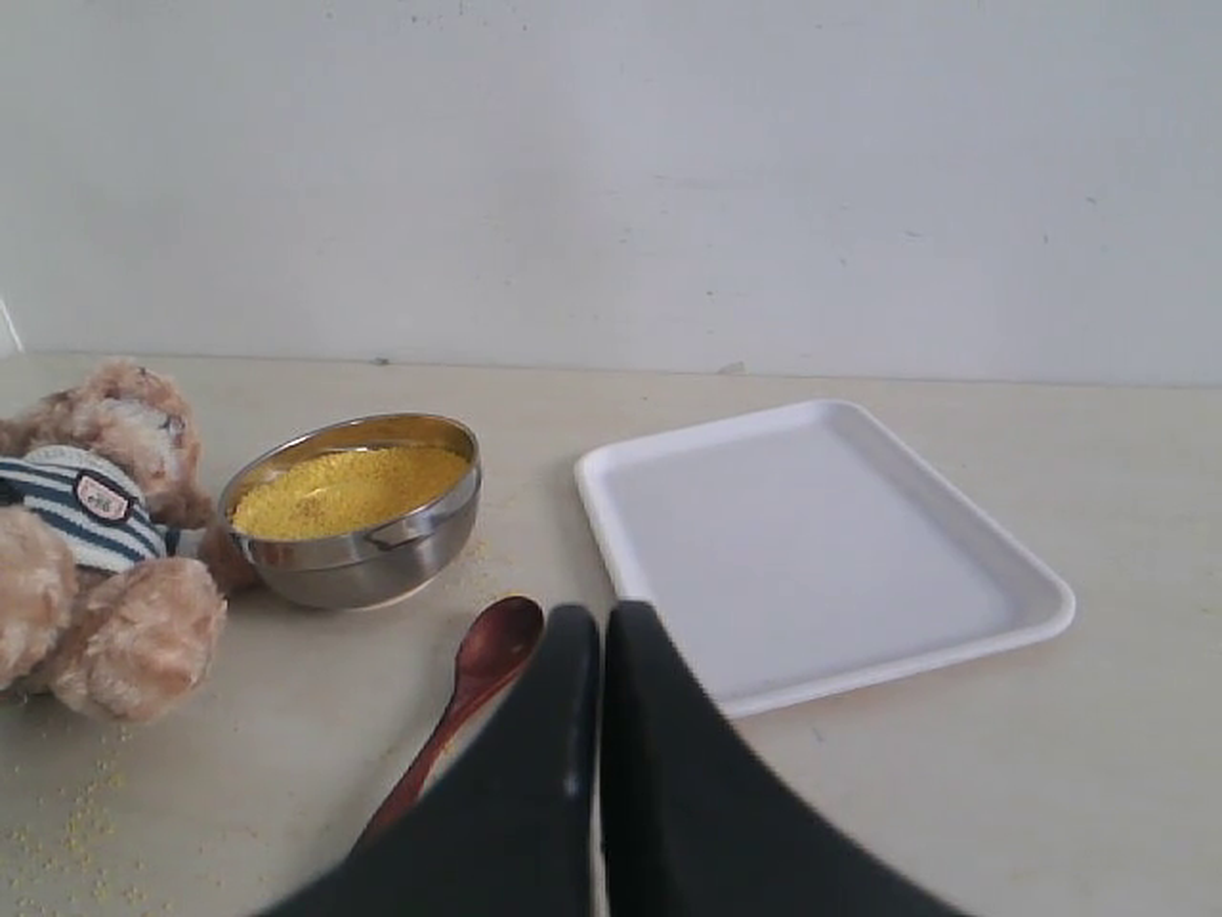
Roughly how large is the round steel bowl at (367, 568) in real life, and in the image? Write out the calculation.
Physical size ≈ 12.4 cm
Edge pixels: (243, 552), (482, 472)
Apparent size = sqrt((482 - 243)^2 + (552 - 472)^2) = 252 px
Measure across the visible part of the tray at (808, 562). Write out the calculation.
Physical size ≈ 19.5 cm
Edge pixels: (618, 595), (976, 506)
Apparent size = sqrt((976 - 618)^2 + (595 - 506)^2) = 369 px
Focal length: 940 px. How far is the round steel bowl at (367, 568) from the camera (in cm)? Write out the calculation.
Depth = focal length * physical size / apparent size = 940 * 12.4 / 252 = 46.3 cm
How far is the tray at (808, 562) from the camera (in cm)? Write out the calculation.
Depth = focal length * physical size / apparent size = 940 * 19.5 / 369 = 49.7 cm
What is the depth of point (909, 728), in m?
0.385
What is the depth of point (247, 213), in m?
0.801
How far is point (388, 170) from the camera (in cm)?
73.1
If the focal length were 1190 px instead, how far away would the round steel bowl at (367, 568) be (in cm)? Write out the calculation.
Depth = focal length * physical size / apparent size = 1190 * 12.4 / 252 = 58.6 cm
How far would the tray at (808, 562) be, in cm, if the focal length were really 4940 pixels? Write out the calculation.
Depth = focal length * physical size / apparent size = 4940 * 19.5 / 369 = 261.1 cm
